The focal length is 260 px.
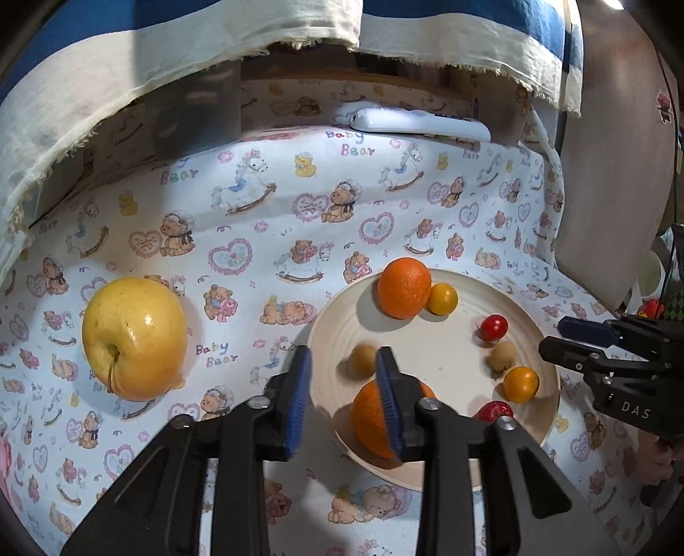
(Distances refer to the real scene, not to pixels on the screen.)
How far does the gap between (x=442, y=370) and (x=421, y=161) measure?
17.6cm

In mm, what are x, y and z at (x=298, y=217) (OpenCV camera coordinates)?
(-33, -53, 199)

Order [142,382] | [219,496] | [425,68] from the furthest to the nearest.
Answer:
[425,68] > [142,382] > [219,496]

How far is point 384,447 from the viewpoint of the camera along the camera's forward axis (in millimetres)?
115

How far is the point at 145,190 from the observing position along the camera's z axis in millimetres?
135

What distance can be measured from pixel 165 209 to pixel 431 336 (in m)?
0.227

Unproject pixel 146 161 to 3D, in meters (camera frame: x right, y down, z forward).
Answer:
(-0.148, -0.094, 0.143)

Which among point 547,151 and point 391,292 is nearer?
point 391,292

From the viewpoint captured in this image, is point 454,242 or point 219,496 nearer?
point 219,496

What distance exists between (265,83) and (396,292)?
267mm

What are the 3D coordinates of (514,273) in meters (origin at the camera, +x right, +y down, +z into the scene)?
(0.256, -0.017, 0.324)

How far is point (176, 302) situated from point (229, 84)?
172 millimetres

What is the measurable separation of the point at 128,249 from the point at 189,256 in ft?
0.174

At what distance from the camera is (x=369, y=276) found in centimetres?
23.1

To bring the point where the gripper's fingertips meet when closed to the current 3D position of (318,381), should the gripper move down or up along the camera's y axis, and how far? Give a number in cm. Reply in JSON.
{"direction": "down", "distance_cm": 2.7}

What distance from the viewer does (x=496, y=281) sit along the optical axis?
28.1 cm

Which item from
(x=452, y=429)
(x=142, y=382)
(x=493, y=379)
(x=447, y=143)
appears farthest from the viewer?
(x=447, y=143)

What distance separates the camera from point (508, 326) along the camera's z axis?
0.670ft

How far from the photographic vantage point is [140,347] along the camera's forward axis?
127 mm

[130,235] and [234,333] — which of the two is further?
[234,333]

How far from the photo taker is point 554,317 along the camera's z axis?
23.6 cm

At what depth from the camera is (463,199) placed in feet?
0.864

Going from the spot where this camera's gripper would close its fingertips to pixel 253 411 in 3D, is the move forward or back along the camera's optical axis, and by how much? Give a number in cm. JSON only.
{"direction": "back", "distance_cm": 6.4}

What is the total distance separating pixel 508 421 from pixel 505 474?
0.021 meters

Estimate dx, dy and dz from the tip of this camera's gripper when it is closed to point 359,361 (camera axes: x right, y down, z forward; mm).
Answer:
(14, 18, 48)

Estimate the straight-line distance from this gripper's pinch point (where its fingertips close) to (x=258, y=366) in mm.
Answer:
92

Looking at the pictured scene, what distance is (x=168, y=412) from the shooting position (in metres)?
0.150
